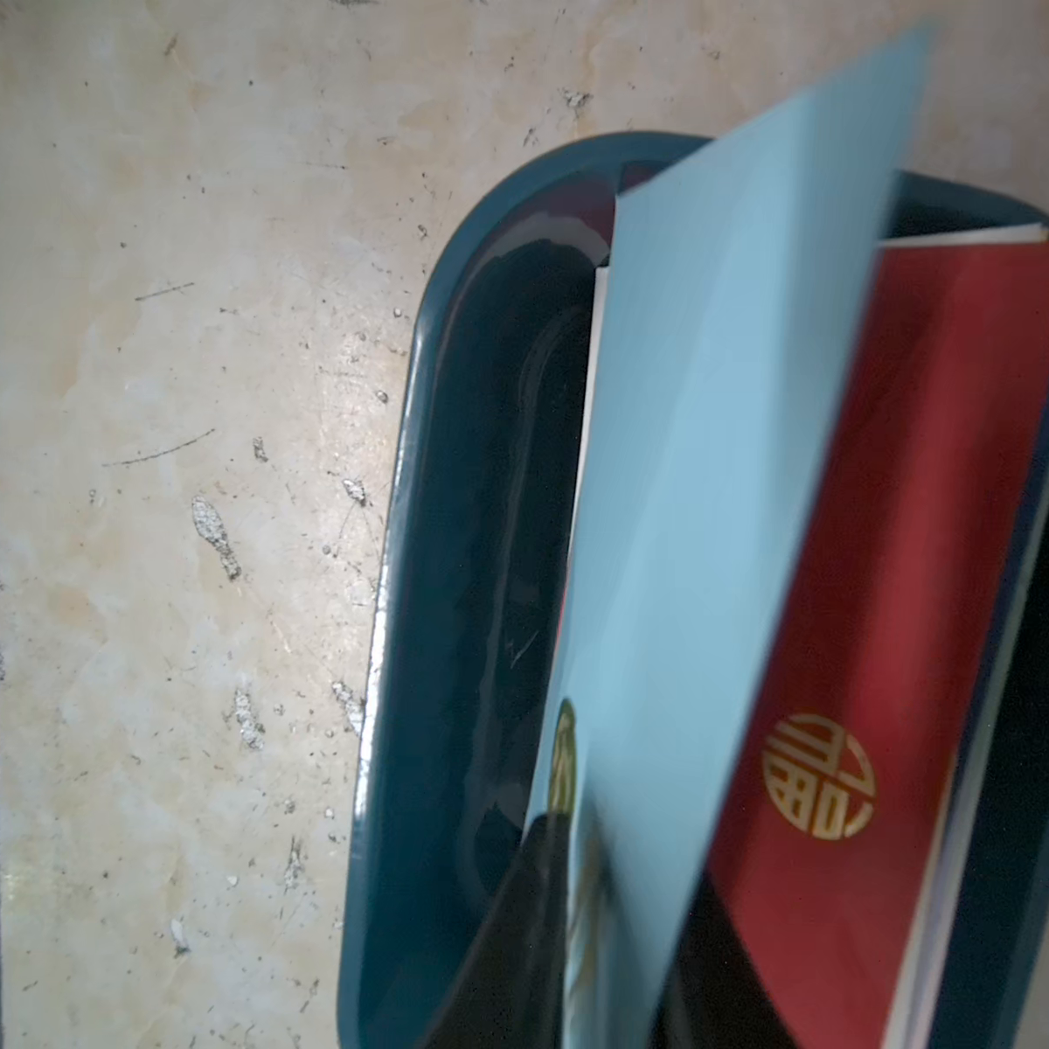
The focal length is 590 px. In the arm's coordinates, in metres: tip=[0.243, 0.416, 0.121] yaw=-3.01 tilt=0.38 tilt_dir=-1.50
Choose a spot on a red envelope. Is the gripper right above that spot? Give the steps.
Red envelope: at (925, 544)
Going straight down, the gripper lands at: (580, 641)
Gap right in the picture ~ 0.062 m
Gap up in the picture ~ 0.045 m
Picture right, in the arm's axes = (cos(yaw), sin(yaw)) = (cos(-3.01), sin(-3.01)) = (-0.991, -0.131)
Picture up, in the arm's axes = (-sin(yaw), cos(yaw)) = (0.131, -0.991)
Move = gap right * picture right + gap up * picture up = 0.062 * (-0.991, -0.131) + 0.045 * (0.131, -0.991) = (-0.056, -0.053) m
Target = tip + move = (0.243, 0.416) + (-0.056, -0.053) = (0.187, 0.363) m
Length of the move = sqrt((-0.056)**2 + (-0.053)**2) = 0.077 m
Lined up (within 0.02 m)? 0.077 >= 0.02, so no
